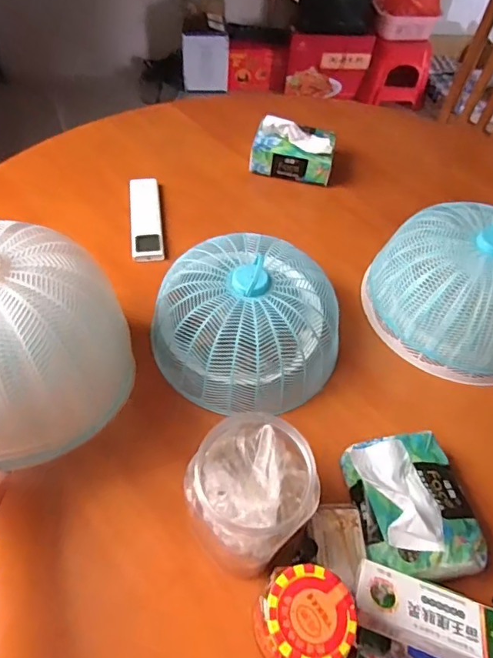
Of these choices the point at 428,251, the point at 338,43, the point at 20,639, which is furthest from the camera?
the point at 338,43

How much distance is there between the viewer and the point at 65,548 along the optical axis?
0.486 meters

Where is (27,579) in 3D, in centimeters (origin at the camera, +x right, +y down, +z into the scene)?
(-20.6, 23.5, 47.0)

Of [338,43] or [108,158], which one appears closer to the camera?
[108,158]

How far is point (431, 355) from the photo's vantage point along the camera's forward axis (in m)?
0.616

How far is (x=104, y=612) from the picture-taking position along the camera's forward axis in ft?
1.525

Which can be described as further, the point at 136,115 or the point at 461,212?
the point at 136,115

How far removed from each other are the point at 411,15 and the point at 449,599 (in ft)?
7.684

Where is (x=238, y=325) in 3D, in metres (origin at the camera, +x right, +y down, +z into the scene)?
(-0.009, -0.005, 0.540)

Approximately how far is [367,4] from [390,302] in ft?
6.500

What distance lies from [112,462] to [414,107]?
2248 mm

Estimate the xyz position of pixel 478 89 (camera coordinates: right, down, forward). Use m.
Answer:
(0.641, -0.664, 1.370)

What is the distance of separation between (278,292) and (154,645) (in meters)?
0.367

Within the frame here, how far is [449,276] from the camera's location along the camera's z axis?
1.911ft

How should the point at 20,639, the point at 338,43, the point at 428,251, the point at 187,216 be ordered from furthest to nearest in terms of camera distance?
the point at 338,43
the point at 187,216
the point at 428,251
the point at 20,639

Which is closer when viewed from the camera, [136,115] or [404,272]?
[404,272]

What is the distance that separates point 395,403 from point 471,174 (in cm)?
48.5

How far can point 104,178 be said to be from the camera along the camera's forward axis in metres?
0.786

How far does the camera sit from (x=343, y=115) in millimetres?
1016

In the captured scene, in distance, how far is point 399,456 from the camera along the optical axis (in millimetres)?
509

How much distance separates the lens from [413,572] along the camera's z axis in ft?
1.494

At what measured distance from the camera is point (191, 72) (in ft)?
7.184
